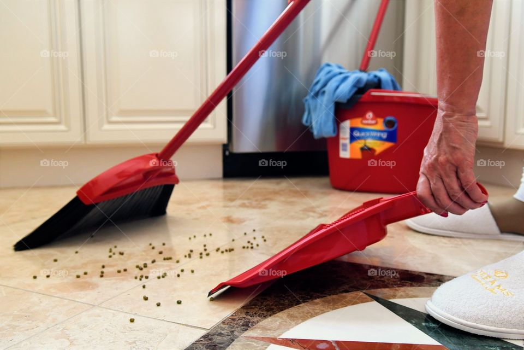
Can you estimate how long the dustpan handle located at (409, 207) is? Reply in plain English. The object referred to as the dustpan handle located at (409, 207) is roughly 12.8 centimeters long.
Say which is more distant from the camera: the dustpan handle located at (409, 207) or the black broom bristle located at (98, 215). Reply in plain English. Of the dustpan handle located at (409, 207) and the black broom bristle located at (98, 215), the more distant from the viewpoint is the black broom bristle.
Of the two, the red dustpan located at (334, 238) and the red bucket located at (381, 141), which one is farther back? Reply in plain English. In terms of distance to the camera, between the red dustpan located at (334, 238) and the red bucket located at (381, 141) the larger belongs to the red bucket.
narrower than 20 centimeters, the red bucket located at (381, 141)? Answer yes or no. No.
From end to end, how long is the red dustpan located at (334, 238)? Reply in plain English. A ruler laid along the red dustpan located at (334, 238) would read about 34.7 centimeters.
